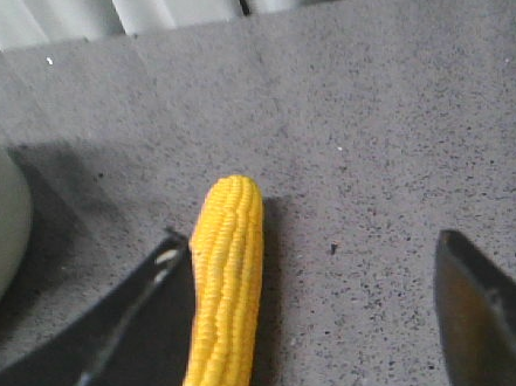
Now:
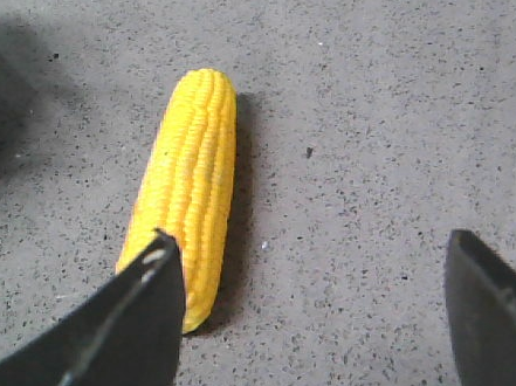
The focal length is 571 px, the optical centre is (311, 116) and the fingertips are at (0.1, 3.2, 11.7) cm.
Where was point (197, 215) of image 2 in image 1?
[227, 310]
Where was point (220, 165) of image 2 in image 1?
[249, 262]
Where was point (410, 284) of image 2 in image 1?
[436, 374]
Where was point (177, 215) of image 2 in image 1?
[209, 311]
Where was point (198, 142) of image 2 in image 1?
[228, 241]
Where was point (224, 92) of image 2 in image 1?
[251, 196]
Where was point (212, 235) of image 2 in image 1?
[242, 330]
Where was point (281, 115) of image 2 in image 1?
[306, 215]
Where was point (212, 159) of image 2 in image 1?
[241, 257]
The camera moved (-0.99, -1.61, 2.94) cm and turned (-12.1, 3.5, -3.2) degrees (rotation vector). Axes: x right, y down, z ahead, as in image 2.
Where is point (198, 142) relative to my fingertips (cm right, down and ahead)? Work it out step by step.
Match in image 1: (228, 241)
Lens distortion: small
With the camera's turn undone = (228, 241) rotated by (12.1, -3.5, 3.2) degrees = (191, 113)
Disparity in y = 113 - 142 = -29 px
Pixels from centre = 113 - 116 = -3 px
Depth = (focal length * move down - pixels from centre * move ahead) / disparity = (571 * (-1.61) - (-3) * 2.94) / (-29) = (-919.31 - (-8.82)) / (-29) = -910.49 / (-29) = 31.4 cm
Right of the camera = (x - centre x) * depth / focal length = (198 - 311) * 31.4 / 571 = -6.2 cm
Down from the camera = (y - centre y) * depth / focal length = (142 - 116) * 31.4 / 571 = 1.4 cm
From the fingertips = (right, down, depth) - fingertips = (-6.2, 1.4, 31.4) - (0.1, 3.2, 11.7) = (-6.3, -1.8, 19.7) cm
Would closing now pinch that exact spot? no
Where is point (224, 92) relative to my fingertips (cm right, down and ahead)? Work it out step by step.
Match in image 1: (251, 196)
Lens distortion: small, but the shift is too small to rely on once the turn is undone
Depth: about 34.7 cm
Right of the camera = (x - centre x) * depth / focal length = (224 - 311) * 34.7 / 571 = -5.3 cm
Down from the camera = (y - centre y) * depth / focal length = (92 - 116) * 34.7 / 571 = -1.5 cm
From the fingertips = (right, down, depth) - fingertips = (-5.3, -1.5, 34.7) - (0.1, 3.2, 11.7) = (-5.4, -4.7, 23.0) cm
Would closing now pinch that exact spot? no
